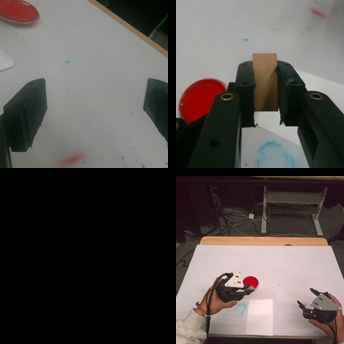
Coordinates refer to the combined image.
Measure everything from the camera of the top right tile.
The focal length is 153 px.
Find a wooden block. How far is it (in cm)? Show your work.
Pixel: (265, 80)
Edges: (264, 53), (265, 110)
Span in pixels = √((265 - 264)² + (110 - 53)²) = 57 px
True span ≈ 3.9 cm
Distance from the camera = focal length × true span / span in pixels = 153 × 3.9 / 57 = 10.5 cm
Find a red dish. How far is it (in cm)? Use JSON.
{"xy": [200, 98], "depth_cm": 22.8}
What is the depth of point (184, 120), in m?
0.065
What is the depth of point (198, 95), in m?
0.230
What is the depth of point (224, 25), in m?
0.309
